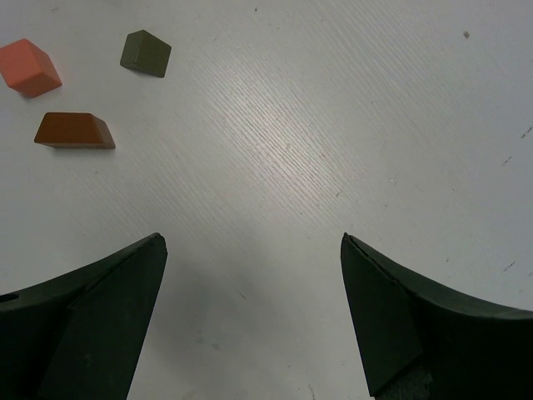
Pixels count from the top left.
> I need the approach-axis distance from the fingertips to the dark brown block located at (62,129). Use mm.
125 millimeters
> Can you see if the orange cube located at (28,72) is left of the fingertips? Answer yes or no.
Yes
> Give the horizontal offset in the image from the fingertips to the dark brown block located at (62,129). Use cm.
Left: 15.7 centimeters
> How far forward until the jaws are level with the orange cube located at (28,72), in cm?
15.8 centimeters
